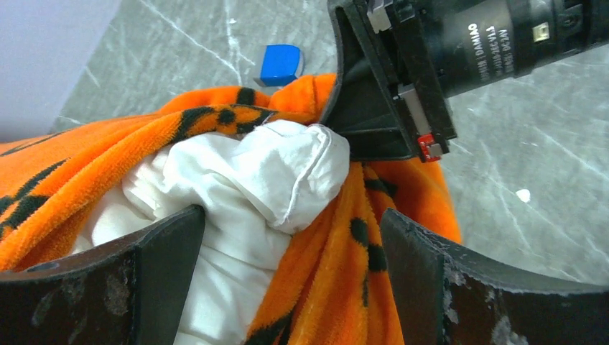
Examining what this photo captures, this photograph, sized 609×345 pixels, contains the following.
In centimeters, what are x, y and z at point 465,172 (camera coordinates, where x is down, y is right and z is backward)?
(-0.2, 13.9, -26.5)

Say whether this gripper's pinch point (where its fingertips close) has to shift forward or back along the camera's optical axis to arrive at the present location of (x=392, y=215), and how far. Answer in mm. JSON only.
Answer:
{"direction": "back", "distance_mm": 20}

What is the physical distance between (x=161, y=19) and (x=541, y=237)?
540mm

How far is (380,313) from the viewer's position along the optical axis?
151 mm

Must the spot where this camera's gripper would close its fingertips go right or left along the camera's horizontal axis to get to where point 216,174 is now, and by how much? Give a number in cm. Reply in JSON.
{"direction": "left", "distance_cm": 3.4}

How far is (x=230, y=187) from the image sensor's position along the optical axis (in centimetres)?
14.3

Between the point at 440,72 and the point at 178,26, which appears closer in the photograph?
the point at 440,72

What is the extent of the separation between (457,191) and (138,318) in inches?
9.91

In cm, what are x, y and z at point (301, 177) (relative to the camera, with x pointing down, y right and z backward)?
(0.2, -0.1, -14.8)

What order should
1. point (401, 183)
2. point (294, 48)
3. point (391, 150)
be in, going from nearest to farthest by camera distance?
1. point (391, 150)
2. point (401, 183)
3. point (294, 48)

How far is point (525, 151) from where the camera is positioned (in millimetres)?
252

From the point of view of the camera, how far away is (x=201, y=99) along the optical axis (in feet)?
0.807

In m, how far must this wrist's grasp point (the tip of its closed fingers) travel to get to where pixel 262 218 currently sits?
0.015

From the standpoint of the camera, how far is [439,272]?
3.30 inches

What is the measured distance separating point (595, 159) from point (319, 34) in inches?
11.03

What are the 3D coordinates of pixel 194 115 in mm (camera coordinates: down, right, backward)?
(-30, -55, -155)

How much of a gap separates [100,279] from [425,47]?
0.454ft

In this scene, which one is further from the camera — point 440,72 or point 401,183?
point 401,183

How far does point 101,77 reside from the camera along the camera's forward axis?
1.600 feet

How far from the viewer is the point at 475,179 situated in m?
0.261

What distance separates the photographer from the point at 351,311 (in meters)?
0.145

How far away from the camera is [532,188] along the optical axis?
0.244m

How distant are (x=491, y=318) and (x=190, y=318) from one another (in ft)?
0.372

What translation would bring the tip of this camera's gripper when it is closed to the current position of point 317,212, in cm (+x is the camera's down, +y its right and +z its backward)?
(0.2, 1.3, -0.9)

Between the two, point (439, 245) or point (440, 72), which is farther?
point (440, 72)

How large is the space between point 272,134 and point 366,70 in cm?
5.8

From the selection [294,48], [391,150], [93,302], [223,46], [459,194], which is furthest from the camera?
[223,46]
